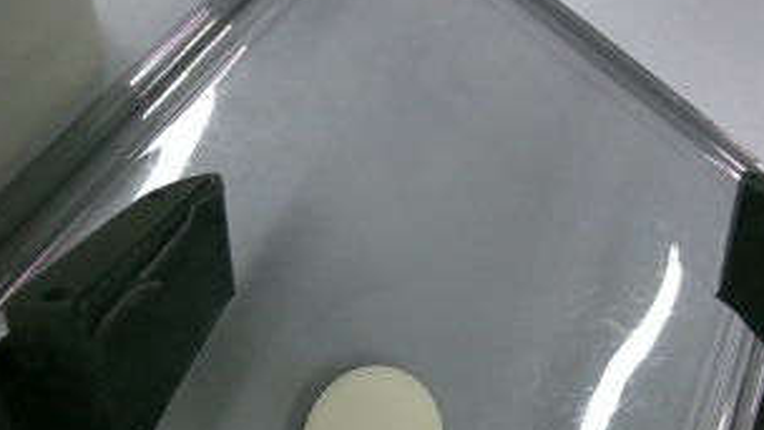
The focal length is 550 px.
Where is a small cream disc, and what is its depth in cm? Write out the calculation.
Location: (373, 423)
Endpoints: (310, 413), (438, 413)
Apparent size = 438 − 310 = 128 px
True size ≈ 3.2 cm
Depth = focal length × true size / apparent size = 550 × 3.2 / 128 = 13.8 cm
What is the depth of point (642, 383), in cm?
16.6
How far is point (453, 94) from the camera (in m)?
0.172
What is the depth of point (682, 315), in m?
0.178
